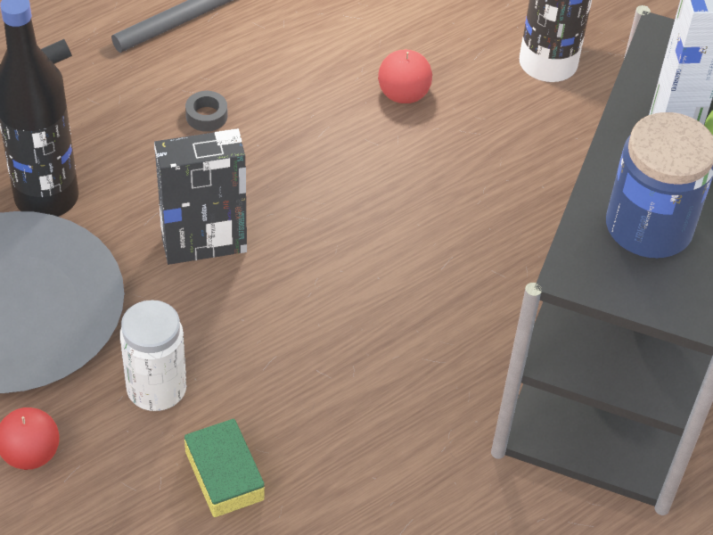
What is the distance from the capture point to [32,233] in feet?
6.027

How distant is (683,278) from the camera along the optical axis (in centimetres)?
148.8

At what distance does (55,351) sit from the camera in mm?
1742

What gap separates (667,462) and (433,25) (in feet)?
2.309

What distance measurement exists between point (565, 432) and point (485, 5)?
2.213 ft

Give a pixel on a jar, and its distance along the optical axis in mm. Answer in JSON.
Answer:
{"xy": [660, 185], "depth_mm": 1421}

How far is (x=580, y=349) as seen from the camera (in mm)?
1601

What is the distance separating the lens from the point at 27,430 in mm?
1621

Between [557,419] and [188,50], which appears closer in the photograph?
[557,419]

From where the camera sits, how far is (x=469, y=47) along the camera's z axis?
2075mm

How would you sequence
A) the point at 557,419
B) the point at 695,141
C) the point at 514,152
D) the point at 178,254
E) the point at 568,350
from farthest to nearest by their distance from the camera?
the point at 514,152
the point at 178,254
the point at 557,419
the point at 568,350
the point at 695,141

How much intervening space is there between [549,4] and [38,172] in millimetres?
646

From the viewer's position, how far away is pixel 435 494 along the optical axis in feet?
5.455

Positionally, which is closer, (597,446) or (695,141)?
(695,141)

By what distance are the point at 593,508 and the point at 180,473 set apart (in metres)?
0.430

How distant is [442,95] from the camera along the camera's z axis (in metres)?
2.019

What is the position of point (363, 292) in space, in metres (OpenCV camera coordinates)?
(0.008, 0.028, 1.821)

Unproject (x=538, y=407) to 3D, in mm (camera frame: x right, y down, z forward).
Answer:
(196, 151, 1719)
